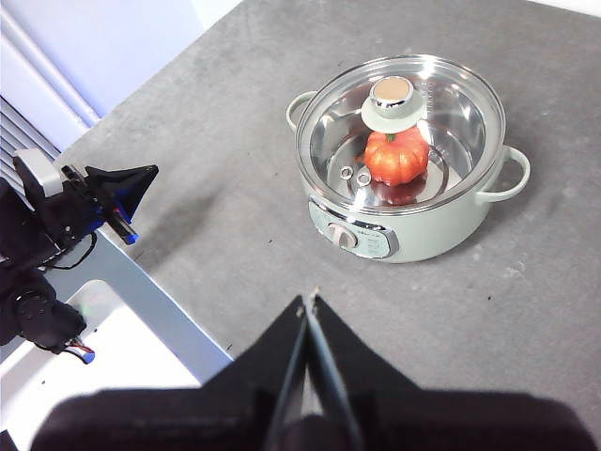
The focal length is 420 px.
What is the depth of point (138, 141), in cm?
78.5
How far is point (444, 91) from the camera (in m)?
0.516
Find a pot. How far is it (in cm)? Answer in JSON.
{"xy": [411, 221], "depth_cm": 44.5}
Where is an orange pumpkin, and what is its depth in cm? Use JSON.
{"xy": [395, 160], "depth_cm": 51.6}
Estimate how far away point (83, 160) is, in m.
0.792
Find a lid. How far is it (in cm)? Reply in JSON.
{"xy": [439, 115], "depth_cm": 54.3}
